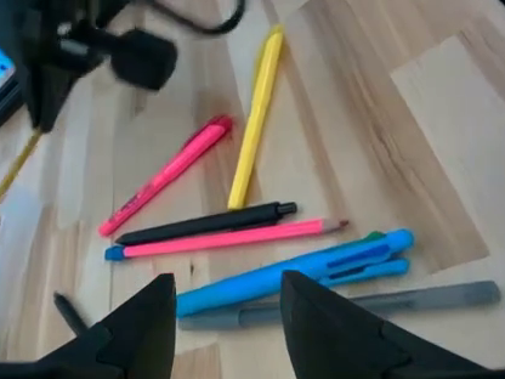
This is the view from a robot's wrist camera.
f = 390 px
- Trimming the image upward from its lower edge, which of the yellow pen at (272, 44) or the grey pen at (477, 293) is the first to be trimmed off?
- the grey pen
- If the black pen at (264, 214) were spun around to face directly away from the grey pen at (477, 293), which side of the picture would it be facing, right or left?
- left
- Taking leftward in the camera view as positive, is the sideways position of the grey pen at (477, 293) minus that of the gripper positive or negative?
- negative
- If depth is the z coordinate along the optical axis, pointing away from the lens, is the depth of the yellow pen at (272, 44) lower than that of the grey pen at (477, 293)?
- no
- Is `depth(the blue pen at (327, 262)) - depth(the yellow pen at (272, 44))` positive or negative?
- negative
